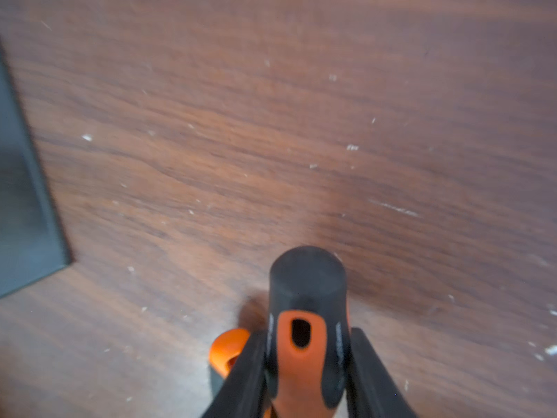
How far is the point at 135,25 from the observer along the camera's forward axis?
0.456ft

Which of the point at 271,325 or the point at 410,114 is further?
the point at 410,114

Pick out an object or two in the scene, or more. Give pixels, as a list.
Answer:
- orange-and-black screwdriver (307,283)

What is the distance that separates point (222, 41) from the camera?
128 mm

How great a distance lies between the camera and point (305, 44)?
11.8cm

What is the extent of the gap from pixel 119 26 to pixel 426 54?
16.6 cm

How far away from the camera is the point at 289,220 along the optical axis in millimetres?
120

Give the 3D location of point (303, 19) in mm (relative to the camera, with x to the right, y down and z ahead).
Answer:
(13, -89, 118)

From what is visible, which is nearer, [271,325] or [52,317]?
[271,325]

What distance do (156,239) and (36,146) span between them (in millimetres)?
95

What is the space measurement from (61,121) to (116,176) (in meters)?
0.05

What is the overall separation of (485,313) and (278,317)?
10.2 centimetres

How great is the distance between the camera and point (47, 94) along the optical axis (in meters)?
0.15

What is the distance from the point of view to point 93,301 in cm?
14.8

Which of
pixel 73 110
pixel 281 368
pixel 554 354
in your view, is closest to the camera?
pixel 281 368

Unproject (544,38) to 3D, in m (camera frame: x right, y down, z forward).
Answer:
(0.118, -0.071, 0.094)

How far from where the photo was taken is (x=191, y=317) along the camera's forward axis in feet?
0.44

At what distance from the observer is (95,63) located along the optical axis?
14.5cm
